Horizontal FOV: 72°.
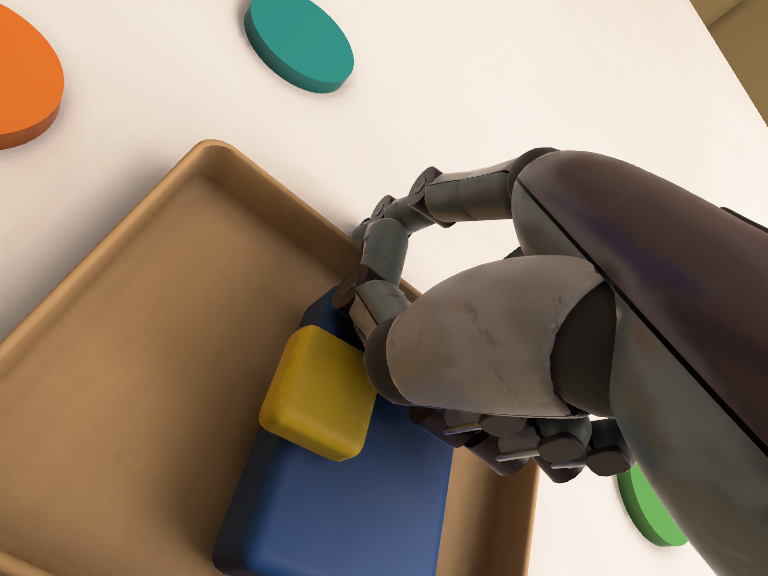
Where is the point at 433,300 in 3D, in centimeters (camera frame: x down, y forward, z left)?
(0.2, 10.4, -1.0)

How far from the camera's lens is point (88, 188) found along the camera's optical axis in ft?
0.560

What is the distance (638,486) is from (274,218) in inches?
8.75

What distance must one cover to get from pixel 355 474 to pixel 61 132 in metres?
0.145

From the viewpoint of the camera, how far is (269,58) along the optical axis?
241 mm

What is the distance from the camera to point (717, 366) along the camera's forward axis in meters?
0.061

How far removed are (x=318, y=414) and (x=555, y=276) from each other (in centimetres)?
7.4

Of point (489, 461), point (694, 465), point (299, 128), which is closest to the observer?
point (694, 465)

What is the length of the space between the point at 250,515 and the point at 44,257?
96 mm

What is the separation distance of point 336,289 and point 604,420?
3.39 inches

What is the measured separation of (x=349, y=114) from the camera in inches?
10.42

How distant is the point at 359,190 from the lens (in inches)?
9.69

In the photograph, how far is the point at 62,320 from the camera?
14.5 centimetres

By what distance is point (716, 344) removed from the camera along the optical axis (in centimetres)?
6.2

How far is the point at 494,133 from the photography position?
0.345 meters

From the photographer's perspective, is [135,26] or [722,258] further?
[135,26]

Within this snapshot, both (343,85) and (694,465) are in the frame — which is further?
(343,85)

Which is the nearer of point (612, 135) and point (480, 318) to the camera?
point (480, 318)

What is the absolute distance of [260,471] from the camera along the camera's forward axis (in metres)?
0.142

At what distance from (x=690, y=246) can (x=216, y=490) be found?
137 millimetres

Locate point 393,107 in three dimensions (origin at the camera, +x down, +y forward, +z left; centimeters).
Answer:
(-9.9, 29.0, -0.5)

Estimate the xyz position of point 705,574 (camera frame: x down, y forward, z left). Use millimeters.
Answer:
(154, 283, -173)

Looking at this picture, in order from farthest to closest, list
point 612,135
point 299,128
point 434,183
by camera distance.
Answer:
point 612,135
point 299,128
point 434,183
